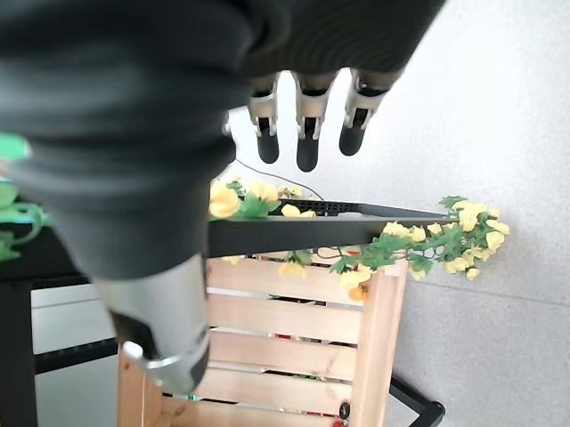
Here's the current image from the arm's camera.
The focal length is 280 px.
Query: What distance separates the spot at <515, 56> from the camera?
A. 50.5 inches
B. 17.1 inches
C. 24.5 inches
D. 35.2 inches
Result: C
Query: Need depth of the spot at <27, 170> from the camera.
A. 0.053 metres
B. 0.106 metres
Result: A
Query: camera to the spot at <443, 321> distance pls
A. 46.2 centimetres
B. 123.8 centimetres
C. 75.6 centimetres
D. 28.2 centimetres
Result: C
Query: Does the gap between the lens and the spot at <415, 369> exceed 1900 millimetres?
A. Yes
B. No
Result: B
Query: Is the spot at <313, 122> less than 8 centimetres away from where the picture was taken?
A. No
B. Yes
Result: A
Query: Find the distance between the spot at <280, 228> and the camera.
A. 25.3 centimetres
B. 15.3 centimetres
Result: A
